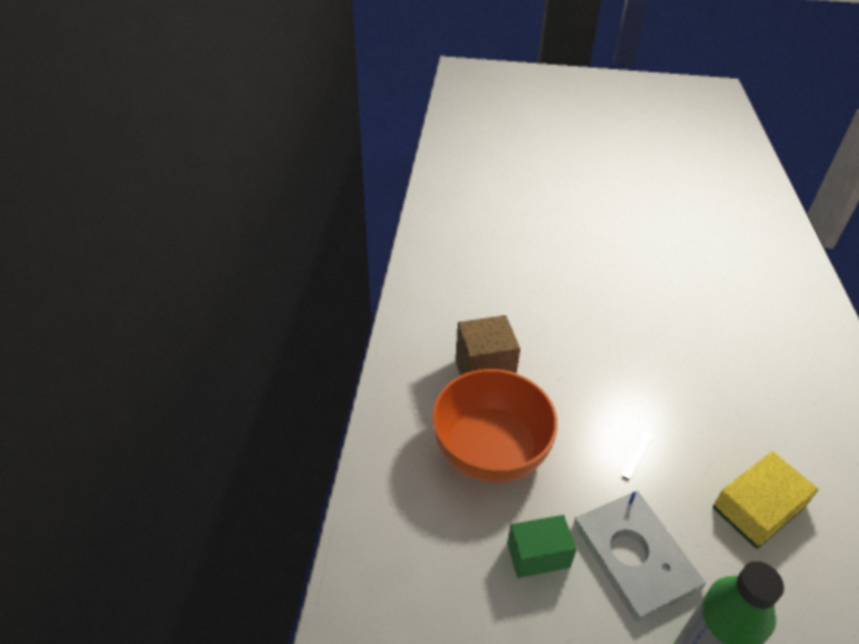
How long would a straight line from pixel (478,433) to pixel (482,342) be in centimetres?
10.4
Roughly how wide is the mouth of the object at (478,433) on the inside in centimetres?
12.8
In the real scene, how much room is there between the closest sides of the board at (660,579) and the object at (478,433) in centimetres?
6.1
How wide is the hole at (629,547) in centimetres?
3.8
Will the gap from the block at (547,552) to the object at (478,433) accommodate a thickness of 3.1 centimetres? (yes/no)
yes
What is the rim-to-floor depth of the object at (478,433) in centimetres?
4.6
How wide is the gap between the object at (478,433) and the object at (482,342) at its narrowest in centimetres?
0.8
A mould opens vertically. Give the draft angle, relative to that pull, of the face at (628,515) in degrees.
90
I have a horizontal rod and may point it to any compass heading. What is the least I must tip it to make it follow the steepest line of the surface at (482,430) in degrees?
0
